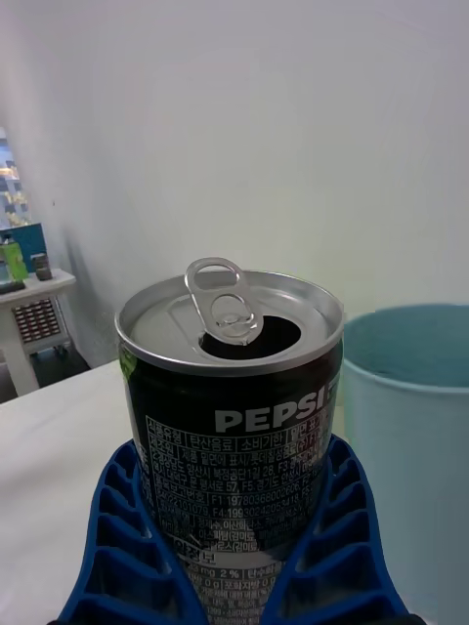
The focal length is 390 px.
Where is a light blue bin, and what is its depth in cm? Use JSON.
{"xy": [405, 392], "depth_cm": 24.5}
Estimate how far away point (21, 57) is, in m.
1.672
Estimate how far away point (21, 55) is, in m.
1.675
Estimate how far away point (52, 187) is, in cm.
199.3
